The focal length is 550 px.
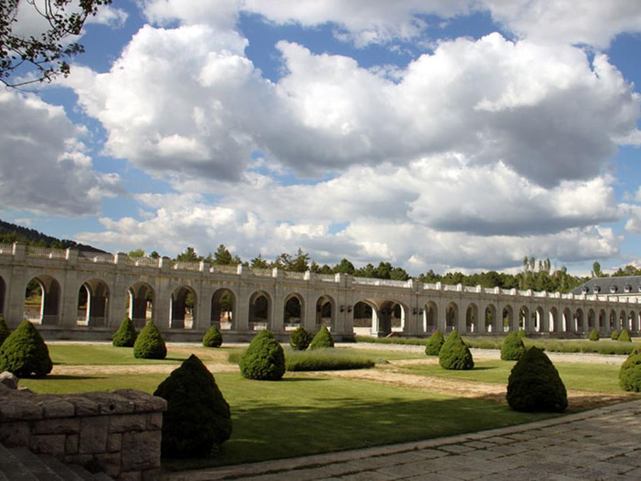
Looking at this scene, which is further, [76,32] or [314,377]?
[314,377]

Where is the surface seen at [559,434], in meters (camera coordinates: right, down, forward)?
(4.53, 3.67, 10.34)

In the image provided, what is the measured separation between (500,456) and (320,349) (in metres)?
18.4

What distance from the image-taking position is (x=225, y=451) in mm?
8227

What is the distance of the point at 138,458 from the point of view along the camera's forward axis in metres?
6.49

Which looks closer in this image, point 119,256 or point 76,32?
point 76,32

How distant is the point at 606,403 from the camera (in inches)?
571

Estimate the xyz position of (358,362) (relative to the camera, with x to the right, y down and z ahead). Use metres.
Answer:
(1.67, 5.32, 23.69)

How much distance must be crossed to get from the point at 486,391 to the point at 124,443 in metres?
12.7

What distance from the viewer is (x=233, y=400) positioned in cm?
1347

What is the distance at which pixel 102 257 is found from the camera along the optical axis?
132 feet

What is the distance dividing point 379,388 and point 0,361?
1115 centimetres

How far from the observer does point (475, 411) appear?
12.8 metres

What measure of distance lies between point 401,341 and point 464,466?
1562 inches

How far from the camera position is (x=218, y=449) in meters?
8.12

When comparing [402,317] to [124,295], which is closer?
[124,295]

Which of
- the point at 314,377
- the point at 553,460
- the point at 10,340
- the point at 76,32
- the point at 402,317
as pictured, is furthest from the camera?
the point at 402,317

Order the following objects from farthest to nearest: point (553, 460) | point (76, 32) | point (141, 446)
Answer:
1. point (76, 32)
2. point (553, 460)
3. point (141, 446)

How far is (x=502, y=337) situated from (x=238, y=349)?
32.7 metres

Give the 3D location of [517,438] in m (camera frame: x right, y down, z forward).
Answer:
(3.58, 3.58, 9.90)

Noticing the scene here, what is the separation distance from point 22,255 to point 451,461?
36160 mm

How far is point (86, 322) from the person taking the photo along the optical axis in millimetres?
43188

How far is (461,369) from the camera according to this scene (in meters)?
24.0
